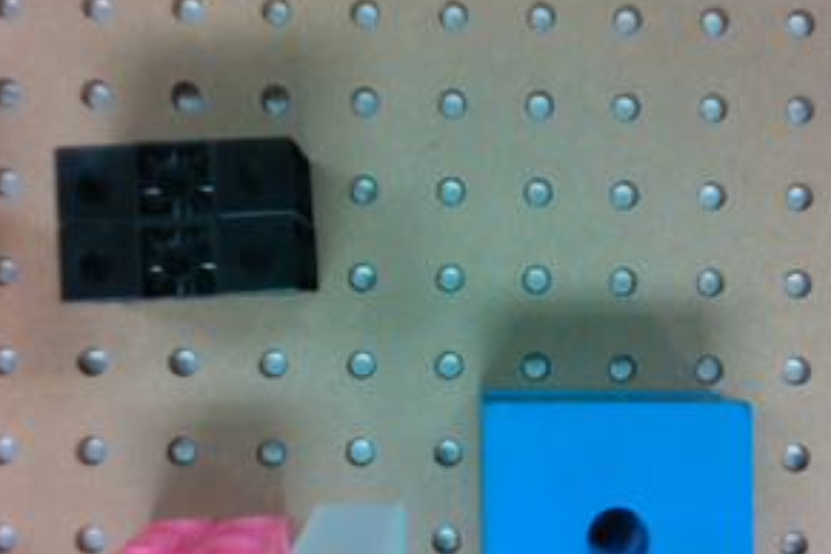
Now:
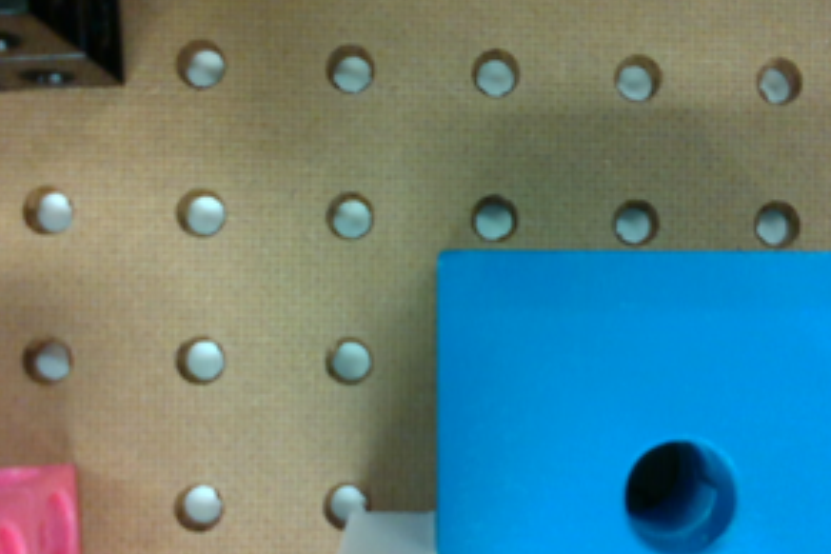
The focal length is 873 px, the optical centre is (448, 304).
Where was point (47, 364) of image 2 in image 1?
[268, 453]
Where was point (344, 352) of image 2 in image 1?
[444, 446]
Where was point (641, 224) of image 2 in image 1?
[626, 367]
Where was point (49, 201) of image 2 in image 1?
[272, 357]
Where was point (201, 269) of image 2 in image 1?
[360, 398]
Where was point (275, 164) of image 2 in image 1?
[404, 335]
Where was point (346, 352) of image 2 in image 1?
[446, 446]
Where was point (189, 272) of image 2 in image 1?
[354, 400]
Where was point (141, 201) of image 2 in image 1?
[326, 358]
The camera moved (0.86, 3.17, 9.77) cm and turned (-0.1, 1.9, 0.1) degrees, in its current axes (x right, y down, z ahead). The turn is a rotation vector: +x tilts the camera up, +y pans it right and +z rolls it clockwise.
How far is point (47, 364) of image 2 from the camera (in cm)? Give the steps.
In image 1: (268, 453)
Lens distortion: small
Without the rotation = (268, 453) rotated by (0.1, -1.9, -0.1) degrees = (238, 453)
Parallax in x = 238 − 47 = 191 px
Pixels from centre = 238 − 448 = -210 px
Depth = (focal length × move right − pixels from centre × move ahead) ÷ parallax = (873 × 0.86 − (-210) × 9.77) ÷ 191 = (750.78 − (-2051.7)) ÷ 191 = 2802.48 ÷ 191 = 14.7 cm
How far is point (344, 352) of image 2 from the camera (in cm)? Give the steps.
In image 1: (444, 446)
Lens distortion: small
Without the rotation = (444, 446) rotated by (0.1, -1.9, -0.1) degrees = (415, 445)
Parallax in y = 445 − 352 = 93 px
Pixels from centre = 445 − 304 = 141 px
Depth = (focal length × move down − pixels from centre × move ahead) ÷ parallax = (873 × 3.17 − 141 × 9.77) ÷ 93 = (2767.41 − 1377.57) ÷ 93 = 1389.84 ÷ 93 = 14.9 cm
